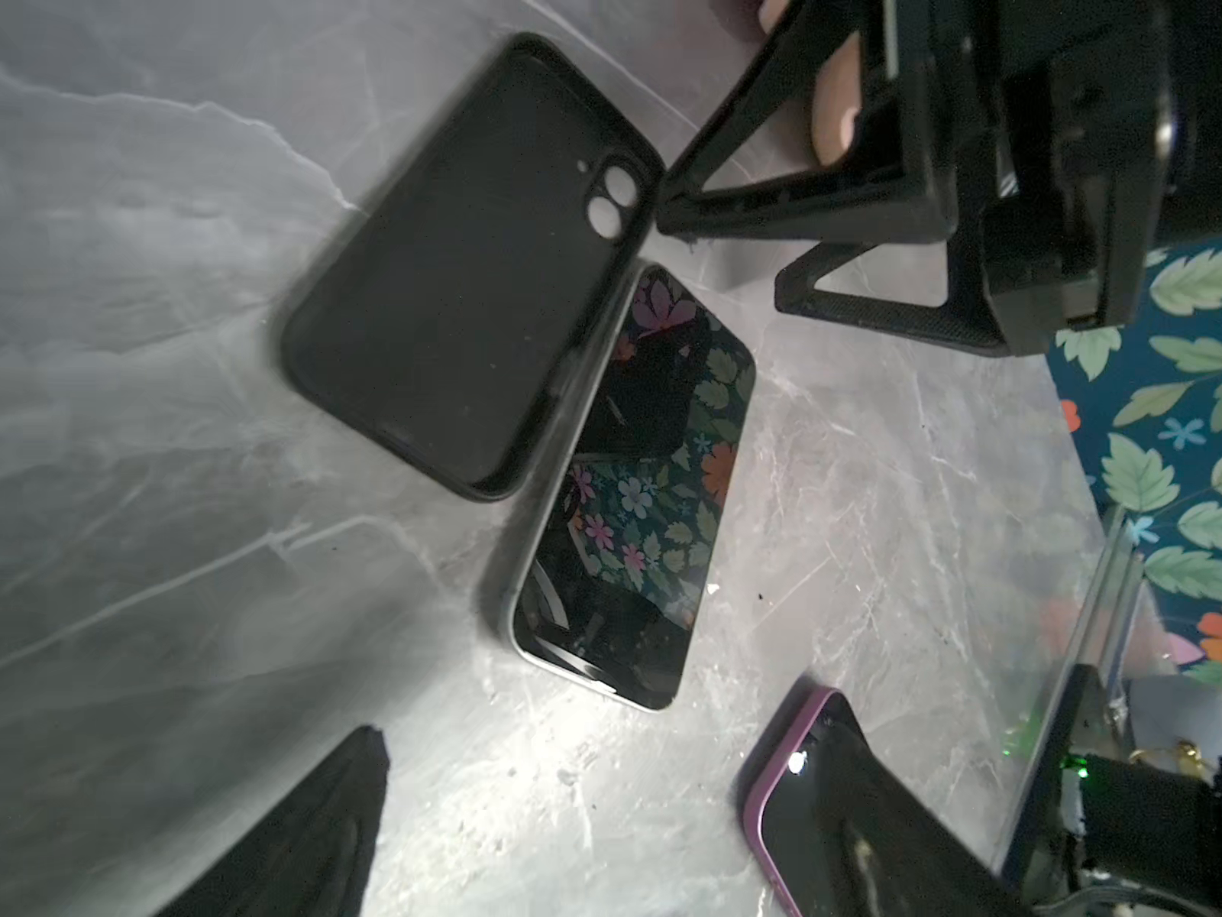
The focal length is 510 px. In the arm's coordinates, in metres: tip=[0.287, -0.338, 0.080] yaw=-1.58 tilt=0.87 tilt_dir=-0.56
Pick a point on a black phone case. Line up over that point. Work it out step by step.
Black phone case: pixel (438, 332)
Where the gripper would land: (478, 702)
Offset right in the picture: about -0.022 m
Offset up in the picture: about 0.103 m
Picture right, in the arm's axes = (cos(yaw), sin(yaw)) = (cos(-1.58), sin(-1.58)) = (-0.009, -1.000)
Picture up, in the arm's axes = (-sin(yaw), cos(yaw)) = (1.000, -0.009)
Move = offset right * picture right + offset up * picture up = -0.022 * (-0.009, -1.000) + 0.103 * (1.000, -0.009) = (0.103, 0.021) m
New position = tip + move = (0.287, -0.338) + (0.103, 0.021) = (0.390, -0.317) m
Distance to move = sqrt(0.103^2 + 0.021^2) = 0.105 m
Lined up before moving (within 0.02 m)? 0.105 >= 0.02, so no
